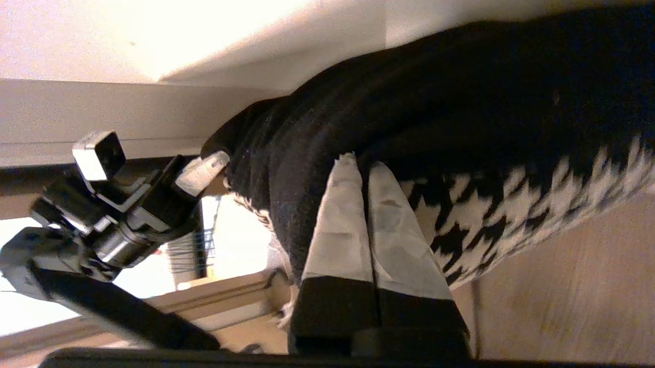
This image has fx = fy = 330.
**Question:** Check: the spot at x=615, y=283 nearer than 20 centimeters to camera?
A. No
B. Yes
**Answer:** A

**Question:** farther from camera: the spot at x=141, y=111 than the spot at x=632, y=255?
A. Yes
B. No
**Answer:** A

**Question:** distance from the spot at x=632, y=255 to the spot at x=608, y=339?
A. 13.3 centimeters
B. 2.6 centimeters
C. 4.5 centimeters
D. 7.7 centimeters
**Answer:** A

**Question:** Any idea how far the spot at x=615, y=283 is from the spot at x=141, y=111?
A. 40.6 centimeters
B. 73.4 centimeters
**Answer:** B

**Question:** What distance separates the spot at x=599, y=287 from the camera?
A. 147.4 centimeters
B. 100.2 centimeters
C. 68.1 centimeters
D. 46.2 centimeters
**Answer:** D

